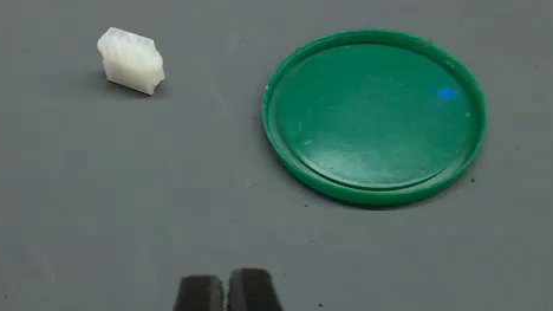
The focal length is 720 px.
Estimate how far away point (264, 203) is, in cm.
27.1
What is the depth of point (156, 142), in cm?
29.7
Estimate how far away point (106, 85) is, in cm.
32.2
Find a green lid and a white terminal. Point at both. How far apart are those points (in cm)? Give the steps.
Green lid: at (373, 114), depth ≈ 28.6 cm
White terminal: at (132, 60), depth ≈ 30.4 cm
Difference across the image ≈ 10.0 cm
Depth difference = 30.4 - 28.6 = 1.8 cm
Straight-line distance = √(difference across the image² + depth difference²) = √(10.0² + 1.8²) = 10.2 cm
